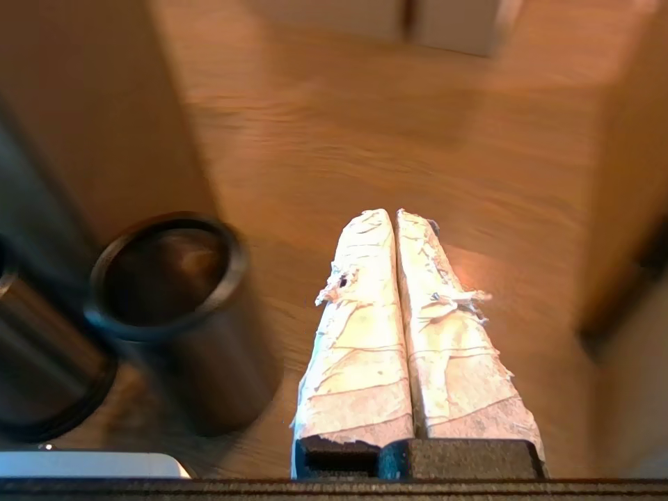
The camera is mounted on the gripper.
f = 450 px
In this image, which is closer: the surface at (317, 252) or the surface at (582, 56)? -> the surface at (317, 252)
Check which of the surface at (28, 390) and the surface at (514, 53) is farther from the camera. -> the surface at (514, 53)
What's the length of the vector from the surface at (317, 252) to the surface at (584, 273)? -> 56.2 cm
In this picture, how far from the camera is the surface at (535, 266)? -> 94.8 cm
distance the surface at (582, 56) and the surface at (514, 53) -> 23.4 cm
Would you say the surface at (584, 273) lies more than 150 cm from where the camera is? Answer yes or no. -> no
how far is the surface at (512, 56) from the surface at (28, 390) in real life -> 163.3 cm
